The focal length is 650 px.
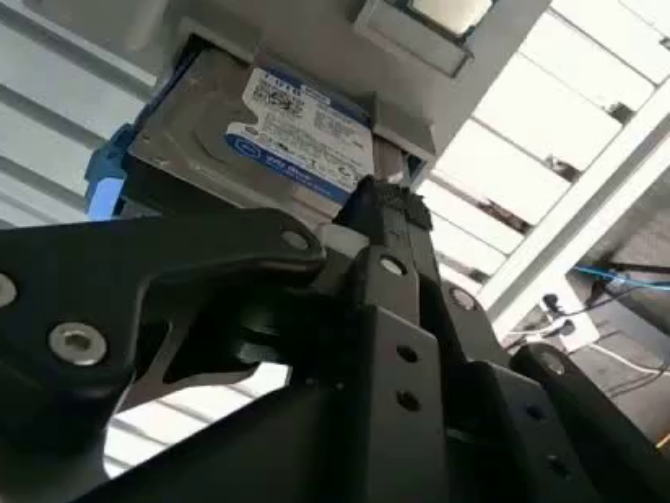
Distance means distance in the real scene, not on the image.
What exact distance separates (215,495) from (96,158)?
14.2cm

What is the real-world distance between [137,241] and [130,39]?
0.102 m

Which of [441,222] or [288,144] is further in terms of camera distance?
[441,222]

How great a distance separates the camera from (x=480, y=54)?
0.307 metres

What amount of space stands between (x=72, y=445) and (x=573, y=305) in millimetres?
1440

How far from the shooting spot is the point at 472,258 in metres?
0.383

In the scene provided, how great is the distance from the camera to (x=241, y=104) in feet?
0.803

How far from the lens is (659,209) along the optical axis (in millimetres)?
1285

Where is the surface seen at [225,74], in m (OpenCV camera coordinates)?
(-0.044, -0.072, 0.262)

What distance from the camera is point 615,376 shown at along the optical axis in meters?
1.524

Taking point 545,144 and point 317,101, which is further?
point 545,144

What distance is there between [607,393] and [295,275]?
162.5 cm

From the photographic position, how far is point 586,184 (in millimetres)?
353

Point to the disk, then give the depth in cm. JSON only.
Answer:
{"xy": [272, 131], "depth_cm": 23.9}

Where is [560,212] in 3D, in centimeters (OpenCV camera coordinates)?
(12.7, -2.2, 36.2)

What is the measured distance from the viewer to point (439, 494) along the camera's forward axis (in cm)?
7.1

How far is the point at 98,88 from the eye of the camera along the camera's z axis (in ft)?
1.091

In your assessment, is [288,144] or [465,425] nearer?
[465,425]
